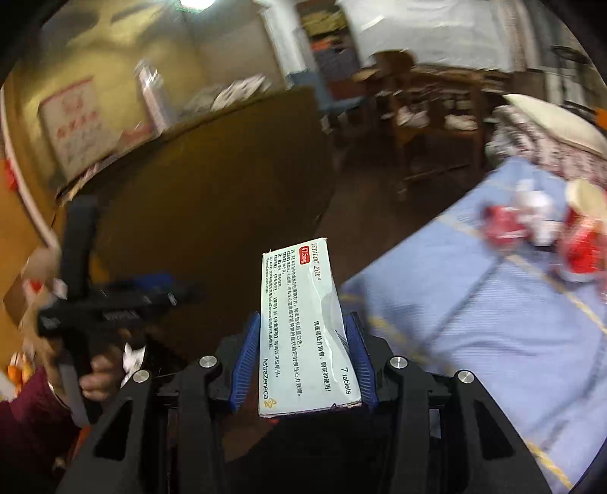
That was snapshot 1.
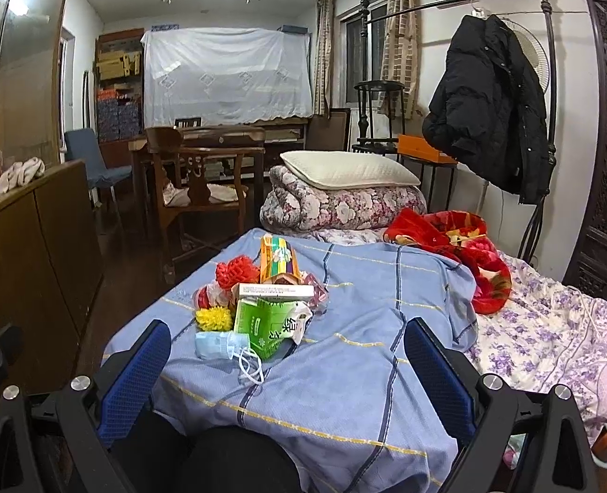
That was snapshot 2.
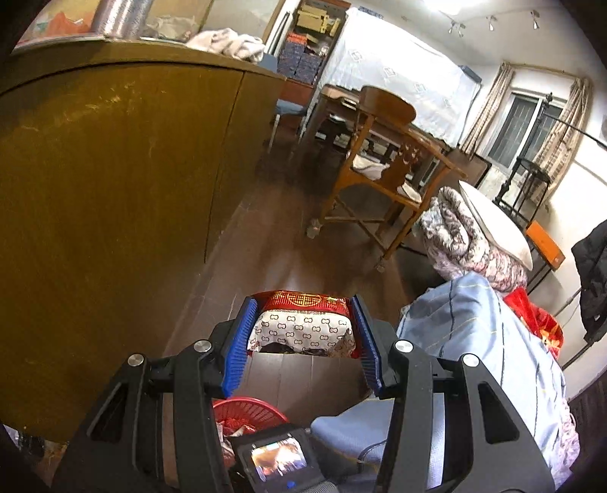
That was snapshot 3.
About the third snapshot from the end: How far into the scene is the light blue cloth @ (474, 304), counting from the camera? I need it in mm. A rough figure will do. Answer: 157
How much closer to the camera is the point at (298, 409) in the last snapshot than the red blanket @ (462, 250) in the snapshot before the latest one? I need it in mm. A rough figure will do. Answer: 370
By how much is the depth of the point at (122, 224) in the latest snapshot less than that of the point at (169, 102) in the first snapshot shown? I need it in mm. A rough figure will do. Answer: 187
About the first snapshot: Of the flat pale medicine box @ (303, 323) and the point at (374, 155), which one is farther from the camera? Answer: point at (374, 155)
